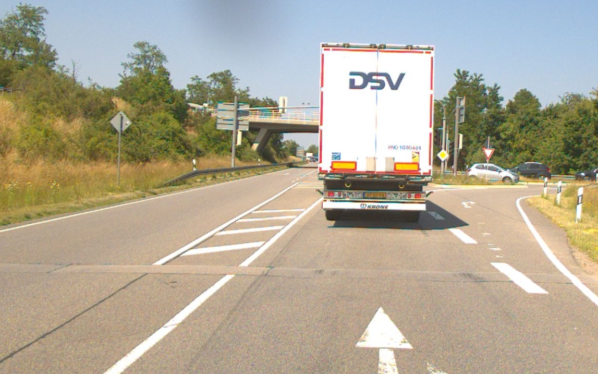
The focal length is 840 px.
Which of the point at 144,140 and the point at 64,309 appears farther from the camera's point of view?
the point at 144,140

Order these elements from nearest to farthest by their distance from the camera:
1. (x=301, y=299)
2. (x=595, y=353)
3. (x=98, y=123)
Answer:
(x=595, y=353) → (x=301, y=299) → (x=98, y=123)

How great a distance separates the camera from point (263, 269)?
11638 millimetres

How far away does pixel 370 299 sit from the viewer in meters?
9.24

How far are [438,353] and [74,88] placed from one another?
191 ft

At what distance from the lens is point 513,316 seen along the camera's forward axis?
831cm

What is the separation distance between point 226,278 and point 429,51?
9.37 meters

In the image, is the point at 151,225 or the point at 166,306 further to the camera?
the point at 151,225

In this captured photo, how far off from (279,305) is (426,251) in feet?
19.9

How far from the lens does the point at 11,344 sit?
7095 mm

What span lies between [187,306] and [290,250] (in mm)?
5498

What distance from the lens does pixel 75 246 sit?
14.7m

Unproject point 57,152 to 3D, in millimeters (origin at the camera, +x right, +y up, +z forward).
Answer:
(-10124, 1430, 36793)

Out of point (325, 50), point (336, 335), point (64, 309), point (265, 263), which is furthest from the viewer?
point (325, 50)

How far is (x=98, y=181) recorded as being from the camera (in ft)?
119

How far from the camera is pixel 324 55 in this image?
1859cm

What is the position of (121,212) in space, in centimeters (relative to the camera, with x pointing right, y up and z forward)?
(-483, -65, 2379)

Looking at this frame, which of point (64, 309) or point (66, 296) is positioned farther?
point (66, 296)

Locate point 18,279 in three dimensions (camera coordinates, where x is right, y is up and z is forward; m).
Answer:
(-3.40, -1.07, 10.73)

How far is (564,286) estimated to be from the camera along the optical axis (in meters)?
10.5

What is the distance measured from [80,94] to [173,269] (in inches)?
2072

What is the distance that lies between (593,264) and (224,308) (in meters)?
7.33

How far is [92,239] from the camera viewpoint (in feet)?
52.3
